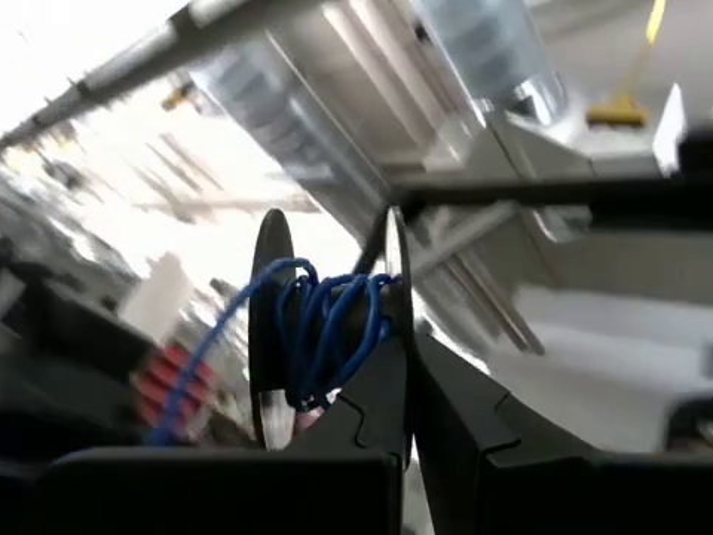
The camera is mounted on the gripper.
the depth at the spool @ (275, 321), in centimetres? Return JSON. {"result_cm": 13.0}
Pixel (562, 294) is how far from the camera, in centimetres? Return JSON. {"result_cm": 378.8}
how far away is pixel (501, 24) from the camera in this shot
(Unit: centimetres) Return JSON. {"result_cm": 146.3}
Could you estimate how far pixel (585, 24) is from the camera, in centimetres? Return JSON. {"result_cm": 186.2}
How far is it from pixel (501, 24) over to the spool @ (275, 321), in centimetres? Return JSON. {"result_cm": 160.1}
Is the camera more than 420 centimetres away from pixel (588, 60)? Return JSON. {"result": false}
